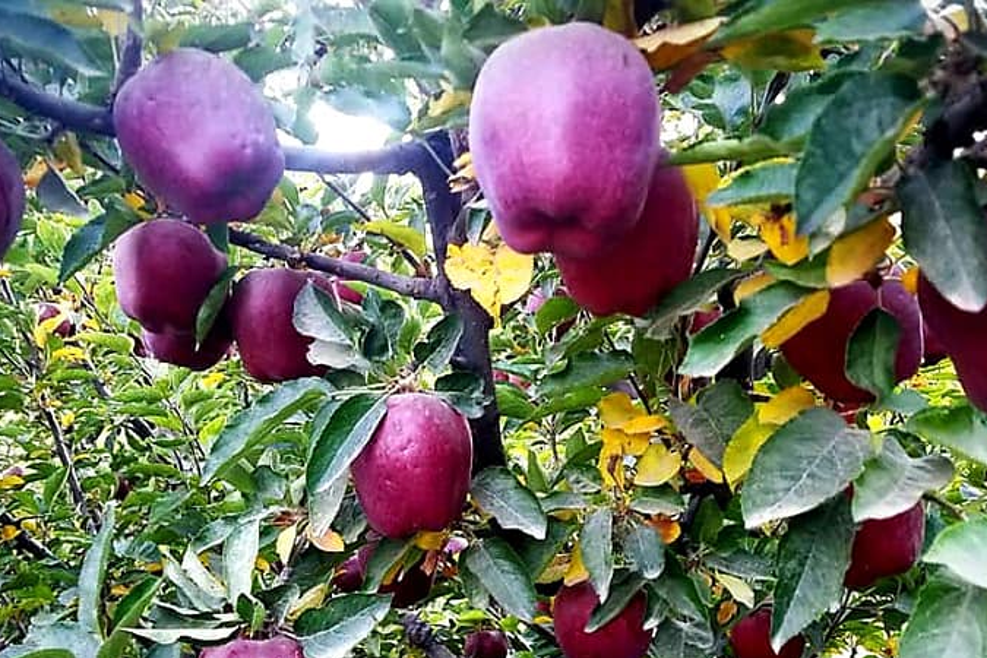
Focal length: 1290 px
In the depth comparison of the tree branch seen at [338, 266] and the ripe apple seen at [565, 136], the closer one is the ripe apple.
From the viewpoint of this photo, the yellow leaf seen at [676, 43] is fifty-three centimetres away.
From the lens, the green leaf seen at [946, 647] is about fifty-two centimetres away.
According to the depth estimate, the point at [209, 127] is sixty-four centimetres from the camera.
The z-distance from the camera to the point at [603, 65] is fifty-three centimetres.
